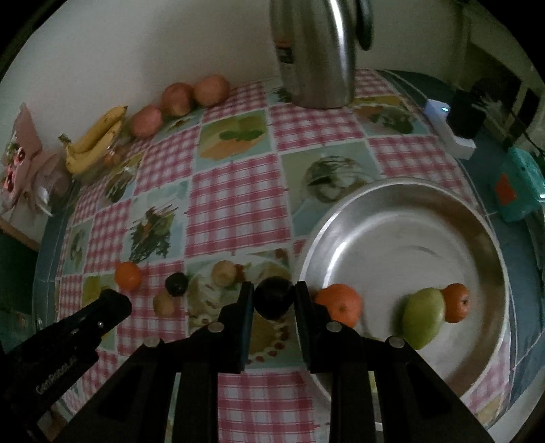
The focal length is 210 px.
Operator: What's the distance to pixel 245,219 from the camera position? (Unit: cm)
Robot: About 23.3 cm
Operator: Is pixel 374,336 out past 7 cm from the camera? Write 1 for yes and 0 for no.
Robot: 1
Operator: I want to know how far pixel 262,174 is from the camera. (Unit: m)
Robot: About 0.253 m
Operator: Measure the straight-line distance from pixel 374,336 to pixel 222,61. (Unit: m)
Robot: About 0.520 m
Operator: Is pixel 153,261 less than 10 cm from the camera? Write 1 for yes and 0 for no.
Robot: 0
